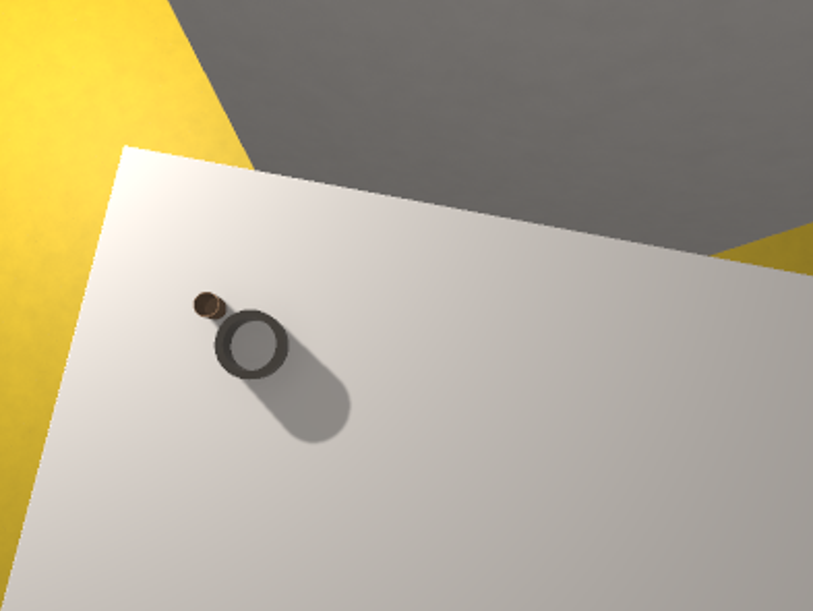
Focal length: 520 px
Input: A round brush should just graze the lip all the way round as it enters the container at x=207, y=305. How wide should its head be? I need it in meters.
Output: 0.034 meters.
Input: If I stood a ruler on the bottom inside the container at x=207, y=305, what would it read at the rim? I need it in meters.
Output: 0.049 meters.
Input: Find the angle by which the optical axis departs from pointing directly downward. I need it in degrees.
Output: 9°.
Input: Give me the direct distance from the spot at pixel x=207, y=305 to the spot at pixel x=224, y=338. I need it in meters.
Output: 0.077 meters.
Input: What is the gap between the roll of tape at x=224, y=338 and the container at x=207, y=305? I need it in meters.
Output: 0.016 meters.
